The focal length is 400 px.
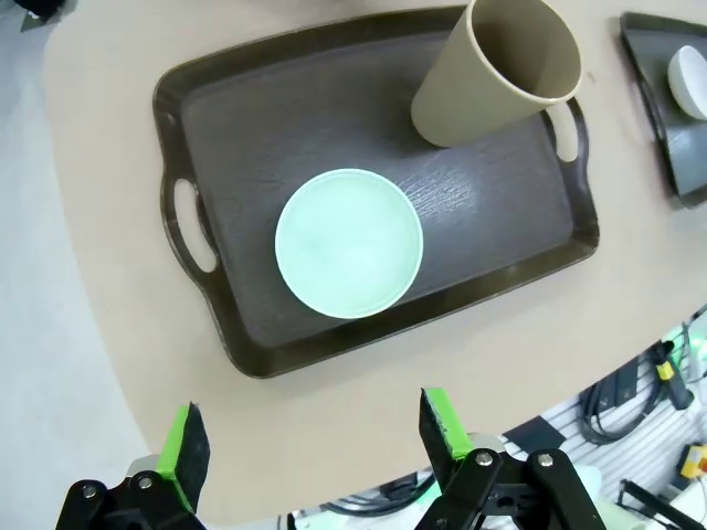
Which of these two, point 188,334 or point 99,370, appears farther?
point 99,370

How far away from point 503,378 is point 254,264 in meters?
0.28

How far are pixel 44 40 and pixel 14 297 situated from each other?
980mm

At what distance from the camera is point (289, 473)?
1.203ft

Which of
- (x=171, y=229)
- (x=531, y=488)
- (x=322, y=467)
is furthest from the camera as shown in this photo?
(x=322, y=467)

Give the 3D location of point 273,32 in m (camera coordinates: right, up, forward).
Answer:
(-0.069, 0.233, 0.336)

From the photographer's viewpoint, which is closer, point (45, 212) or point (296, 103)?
point (296, 103)

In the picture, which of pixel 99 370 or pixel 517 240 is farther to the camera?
pixel 99 370

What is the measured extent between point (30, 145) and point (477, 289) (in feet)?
4.72

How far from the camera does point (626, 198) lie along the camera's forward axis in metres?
0.40

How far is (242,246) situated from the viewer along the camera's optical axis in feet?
1.13

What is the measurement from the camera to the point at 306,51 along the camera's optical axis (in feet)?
1.10

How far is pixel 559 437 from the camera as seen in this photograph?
21.90 inches

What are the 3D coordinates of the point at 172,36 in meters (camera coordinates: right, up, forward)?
(-0.171, 0.235, 0.326)

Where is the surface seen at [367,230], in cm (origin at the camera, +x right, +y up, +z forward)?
(1.9, 3.7, 34.7)

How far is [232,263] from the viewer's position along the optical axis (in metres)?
0.35

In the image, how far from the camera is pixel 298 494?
1.211 ft

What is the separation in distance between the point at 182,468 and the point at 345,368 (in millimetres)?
272

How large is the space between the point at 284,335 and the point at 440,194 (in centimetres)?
19.4

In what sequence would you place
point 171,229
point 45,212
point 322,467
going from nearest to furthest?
point 171,229 → point 322,467 → point 45,212

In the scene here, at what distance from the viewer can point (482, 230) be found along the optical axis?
0.37m

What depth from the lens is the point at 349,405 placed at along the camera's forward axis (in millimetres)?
370

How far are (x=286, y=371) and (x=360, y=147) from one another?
0.687 ft
